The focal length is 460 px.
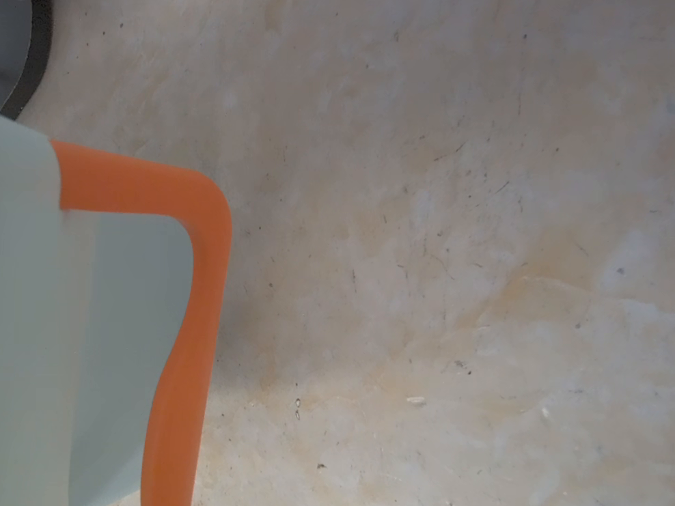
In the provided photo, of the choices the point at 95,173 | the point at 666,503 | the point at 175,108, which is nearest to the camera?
the point at 95,173

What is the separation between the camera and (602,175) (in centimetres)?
20.9

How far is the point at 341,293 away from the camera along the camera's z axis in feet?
0.846

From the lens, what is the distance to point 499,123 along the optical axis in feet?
0.739

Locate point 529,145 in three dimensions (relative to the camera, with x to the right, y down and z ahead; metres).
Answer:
(0.078, -0.042, 0.220)

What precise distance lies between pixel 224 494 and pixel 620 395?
0.757ft

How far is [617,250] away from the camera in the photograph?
0.206 metres

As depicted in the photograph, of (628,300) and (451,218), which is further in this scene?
(451,218)

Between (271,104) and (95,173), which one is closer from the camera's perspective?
(95,173)

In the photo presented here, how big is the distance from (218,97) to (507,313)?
0.688 ft

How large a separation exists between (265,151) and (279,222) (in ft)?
0.139

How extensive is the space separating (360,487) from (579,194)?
6.65 inches

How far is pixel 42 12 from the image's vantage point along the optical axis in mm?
379

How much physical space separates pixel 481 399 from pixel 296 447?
0.362ft

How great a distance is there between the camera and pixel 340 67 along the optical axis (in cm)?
25.9

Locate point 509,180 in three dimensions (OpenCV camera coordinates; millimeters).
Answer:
(72, -28, 223)

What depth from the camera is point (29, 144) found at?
0.280 feet

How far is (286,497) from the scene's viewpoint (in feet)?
0.896

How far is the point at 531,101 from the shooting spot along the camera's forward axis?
0.722 feet

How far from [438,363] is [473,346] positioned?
18 millimetres

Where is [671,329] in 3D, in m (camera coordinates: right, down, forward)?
(0.121, 0.028, 0.198)

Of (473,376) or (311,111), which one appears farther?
(311,111)

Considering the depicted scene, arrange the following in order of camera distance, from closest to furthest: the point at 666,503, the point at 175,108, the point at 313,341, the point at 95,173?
the point at 95,173, the point at 666,503, the point at 313,341, the point at 175,108
